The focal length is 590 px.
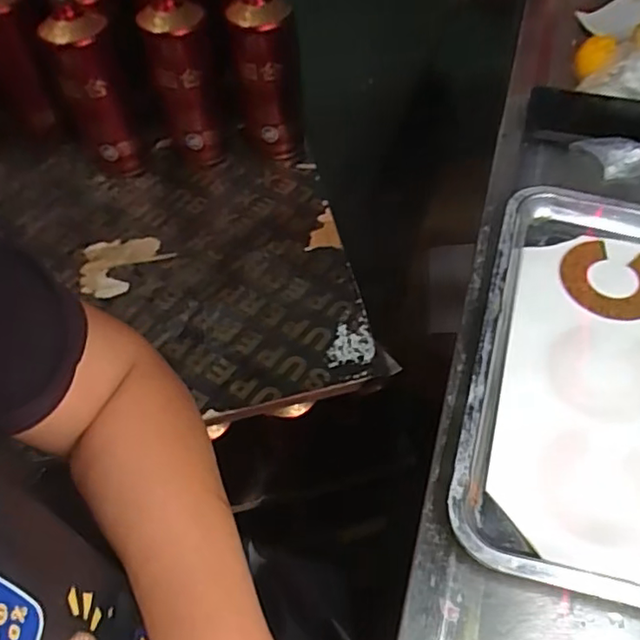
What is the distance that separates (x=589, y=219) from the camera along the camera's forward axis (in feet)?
1.683

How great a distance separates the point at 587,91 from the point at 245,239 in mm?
414

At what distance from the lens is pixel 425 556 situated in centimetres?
32.8

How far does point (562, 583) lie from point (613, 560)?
0.146 ft

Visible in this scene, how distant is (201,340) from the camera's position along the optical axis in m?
0.648

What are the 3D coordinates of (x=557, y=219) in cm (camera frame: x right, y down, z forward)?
(20.8, -8.1, 51.8)

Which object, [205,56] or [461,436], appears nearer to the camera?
[461,436]

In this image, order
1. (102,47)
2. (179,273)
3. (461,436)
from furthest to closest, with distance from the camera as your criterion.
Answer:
(102,47) → (179,273) → (461,436)

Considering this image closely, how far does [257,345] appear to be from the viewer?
63.5cm

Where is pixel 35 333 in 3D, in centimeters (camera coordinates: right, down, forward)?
(-12.6, 0.9, 27.3)

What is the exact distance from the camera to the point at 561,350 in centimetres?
42.5

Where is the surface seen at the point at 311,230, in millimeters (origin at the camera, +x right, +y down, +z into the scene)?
(-8, -100, 755)

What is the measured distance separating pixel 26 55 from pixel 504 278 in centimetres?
69.6

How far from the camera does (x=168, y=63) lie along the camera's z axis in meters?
0.717

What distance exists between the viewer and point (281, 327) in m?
0.650

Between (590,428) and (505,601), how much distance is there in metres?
0.140

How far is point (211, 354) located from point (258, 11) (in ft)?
1.308

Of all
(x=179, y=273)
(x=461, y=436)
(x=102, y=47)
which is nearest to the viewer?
(x=461, y=436)

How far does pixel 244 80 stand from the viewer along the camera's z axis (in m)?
0.787

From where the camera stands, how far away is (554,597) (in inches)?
12.33

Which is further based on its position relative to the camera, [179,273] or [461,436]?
[179,273]

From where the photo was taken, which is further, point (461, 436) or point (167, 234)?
point (167, 234)

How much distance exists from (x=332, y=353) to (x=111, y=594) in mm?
378
